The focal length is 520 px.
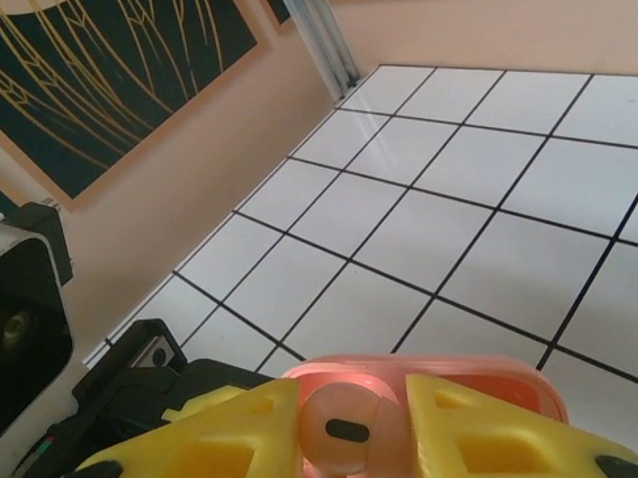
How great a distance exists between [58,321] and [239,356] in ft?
1.172

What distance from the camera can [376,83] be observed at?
0.695 metres

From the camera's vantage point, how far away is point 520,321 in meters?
0.367

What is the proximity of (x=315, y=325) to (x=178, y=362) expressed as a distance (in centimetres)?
27.8

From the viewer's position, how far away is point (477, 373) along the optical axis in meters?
0.107

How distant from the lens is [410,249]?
0.463 meters

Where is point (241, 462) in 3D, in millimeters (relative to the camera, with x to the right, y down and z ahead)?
(-10, 30, 72)

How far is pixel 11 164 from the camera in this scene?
1.780 feet

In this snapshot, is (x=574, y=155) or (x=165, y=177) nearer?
(x=574, y=155)

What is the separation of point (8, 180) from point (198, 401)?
0.509m

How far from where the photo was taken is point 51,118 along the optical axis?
55.5cm

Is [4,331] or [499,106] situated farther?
[499,106]

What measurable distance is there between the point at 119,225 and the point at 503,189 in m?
0.439

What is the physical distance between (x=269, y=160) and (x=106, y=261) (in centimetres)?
25.3

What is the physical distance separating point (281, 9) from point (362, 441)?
702 millimetres

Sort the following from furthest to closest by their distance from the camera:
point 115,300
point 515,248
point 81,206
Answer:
point 115,300, point 81,206, point 515,248

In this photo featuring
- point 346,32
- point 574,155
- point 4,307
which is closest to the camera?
point 4,307

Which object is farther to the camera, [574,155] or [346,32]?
[346,32]

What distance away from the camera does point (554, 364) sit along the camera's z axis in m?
0.336

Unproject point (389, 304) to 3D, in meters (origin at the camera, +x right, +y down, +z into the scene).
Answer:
(0.059, 0.054, 0.431)

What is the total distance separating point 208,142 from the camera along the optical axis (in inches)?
26.58

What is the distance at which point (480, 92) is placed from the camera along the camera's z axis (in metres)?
0.575

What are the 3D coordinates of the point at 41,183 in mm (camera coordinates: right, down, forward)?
(-298, -60, 564)
